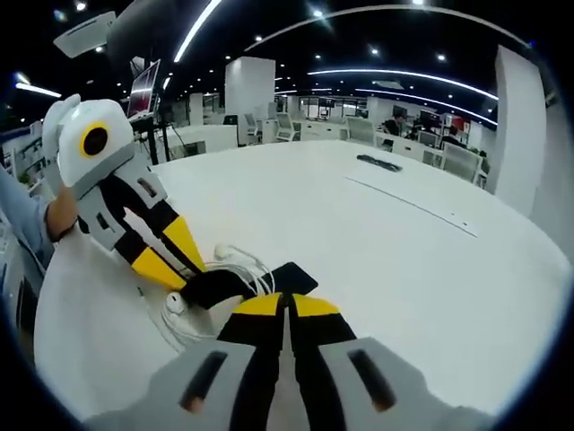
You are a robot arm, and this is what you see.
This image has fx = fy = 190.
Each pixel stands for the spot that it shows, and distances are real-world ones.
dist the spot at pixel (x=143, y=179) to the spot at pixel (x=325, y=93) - 683.6 cm
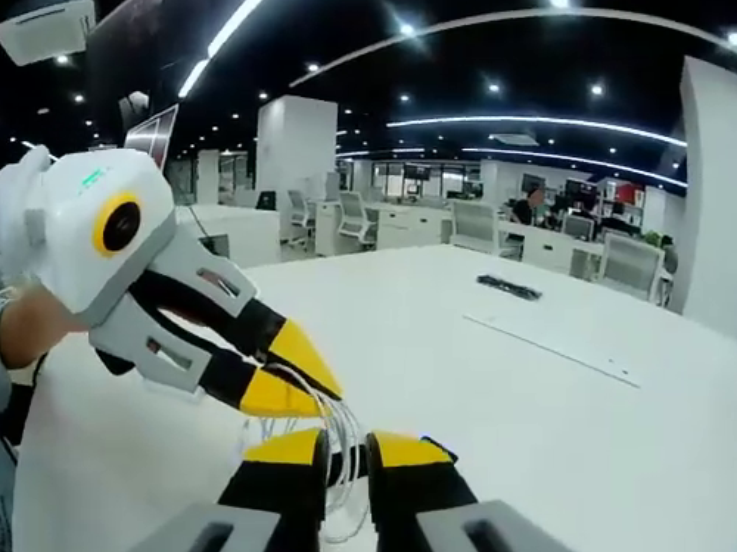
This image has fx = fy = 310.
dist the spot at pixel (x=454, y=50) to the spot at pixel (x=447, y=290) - 389.9 cm
